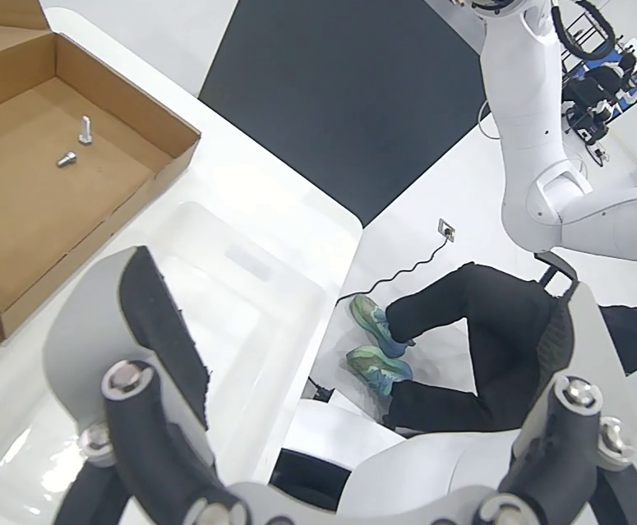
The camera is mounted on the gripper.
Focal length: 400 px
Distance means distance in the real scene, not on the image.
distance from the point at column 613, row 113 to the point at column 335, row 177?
about 544 centimeters

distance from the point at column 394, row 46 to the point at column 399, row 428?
about 115 centimeters

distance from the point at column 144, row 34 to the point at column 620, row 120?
about 638 centimeters

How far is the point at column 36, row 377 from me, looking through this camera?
about 38 centimeters

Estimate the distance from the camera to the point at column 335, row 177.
about 144 centimeters

